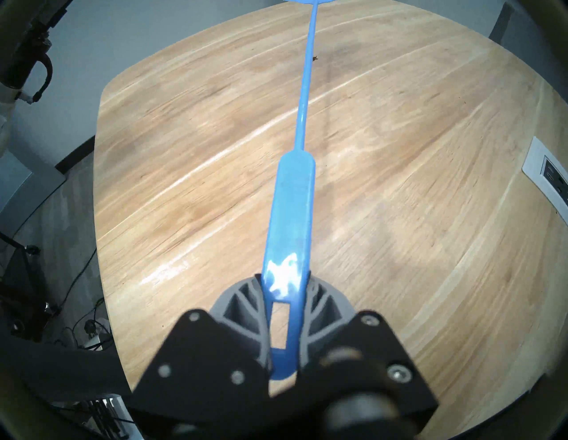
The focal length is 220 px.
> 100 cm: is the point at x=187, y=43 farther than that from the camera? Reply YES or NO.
NO
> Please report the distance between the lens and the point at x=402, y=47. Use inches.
14.3 in
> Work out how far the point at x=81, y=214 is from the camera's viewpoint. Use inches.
49.4 in
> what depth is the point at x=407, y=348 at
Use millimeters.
149 mm
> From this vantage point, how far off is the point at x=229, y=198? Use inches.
9.2 in
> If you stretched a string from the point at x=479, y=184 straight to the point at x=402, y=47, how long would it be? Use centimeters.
33.8 cm
